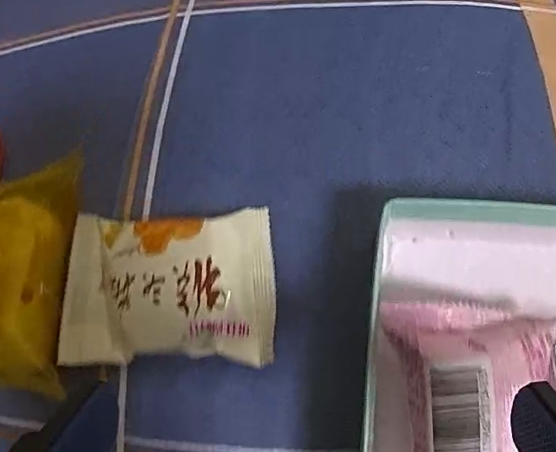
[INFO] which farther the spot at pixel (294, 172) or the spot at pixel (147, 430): the spot at pixel (294, 172)
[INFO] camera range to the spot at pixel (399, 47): 0.229m
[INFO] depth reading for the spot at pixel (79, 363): 0.175m
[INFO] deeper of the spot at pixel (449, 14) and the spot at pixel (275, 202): the spot at pixel (449, 14)
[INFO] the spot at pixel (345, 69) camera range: 0.227m
